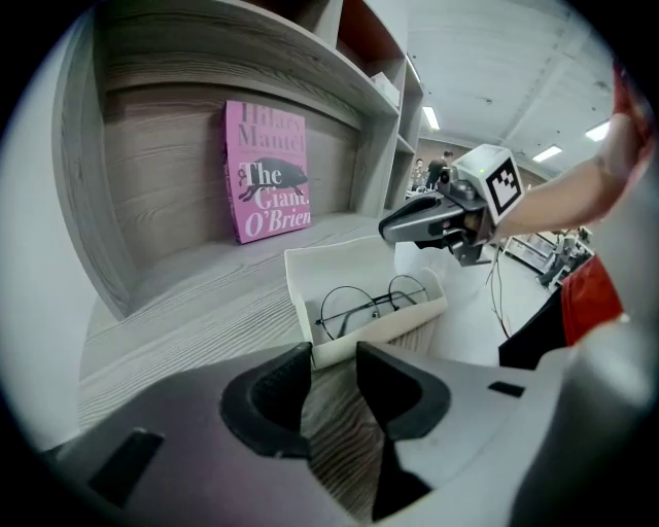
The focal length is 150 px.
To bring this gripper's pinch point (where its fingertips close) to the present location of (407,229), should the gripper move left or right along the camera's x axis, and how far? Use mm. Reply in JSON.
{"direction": "right", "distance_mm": 83}

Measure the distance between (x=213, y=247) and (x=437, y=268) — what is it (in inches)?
15.96

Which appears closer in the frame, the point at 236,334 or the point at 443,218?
the point at 236,334

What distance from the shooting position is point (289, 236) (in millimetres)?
297

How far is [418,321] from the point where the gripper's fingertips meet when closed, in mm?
86

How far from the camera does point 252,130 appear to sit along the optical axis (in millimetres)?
193

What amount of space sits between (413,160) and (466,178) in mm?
540

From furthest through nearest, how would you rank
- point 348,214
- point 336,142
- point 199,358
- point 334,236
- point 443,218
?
point 348,214, point 336,142, point 334,236, point 443,218, point 199,358

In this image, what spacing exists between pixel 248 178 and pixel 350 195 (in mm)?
390

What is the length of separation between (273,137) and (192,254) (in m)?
0.25

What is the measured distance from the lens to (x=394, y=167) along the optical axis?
58.7 cm

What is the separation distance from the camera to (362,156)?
1.464 ft

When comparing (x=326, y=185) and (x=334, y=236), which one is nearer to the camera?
(x=334, y=236)

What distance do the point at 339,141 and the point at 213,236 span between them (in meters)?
0.41

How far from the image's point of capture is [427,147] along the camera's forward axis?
2.83 meters

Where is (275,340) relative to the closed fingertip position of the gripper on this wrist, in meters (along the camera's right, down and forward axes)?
(-0.055, 0.010, 0.008)

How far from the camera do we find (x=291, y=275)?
167 mm

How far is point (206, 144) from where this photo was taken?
173 mm

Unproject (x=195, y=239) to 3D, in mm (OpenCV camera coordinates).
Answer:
(-247, -46, 226)

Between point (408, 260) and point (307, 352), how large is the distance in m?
0.24

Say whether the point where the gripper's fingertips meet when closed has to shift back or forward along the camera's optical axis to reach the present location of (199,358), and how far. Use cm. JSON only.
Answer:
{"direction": "back", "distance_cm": 2.1}

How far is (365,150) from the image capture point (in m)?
0.43

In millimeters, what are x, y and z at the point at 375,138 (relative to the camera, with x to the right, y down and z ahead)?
(136, -394, 394)

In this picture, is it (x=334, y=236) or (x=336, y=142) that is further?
(x=336, y=142)

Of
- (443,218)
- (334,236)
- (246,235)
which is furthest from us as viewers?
(334,236)

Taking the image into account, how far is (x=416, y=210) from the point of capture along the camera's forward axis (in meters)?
0.20

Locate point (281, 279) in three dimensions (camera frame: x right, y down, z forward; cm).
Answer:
(-6.2, 1.8, 18.6)
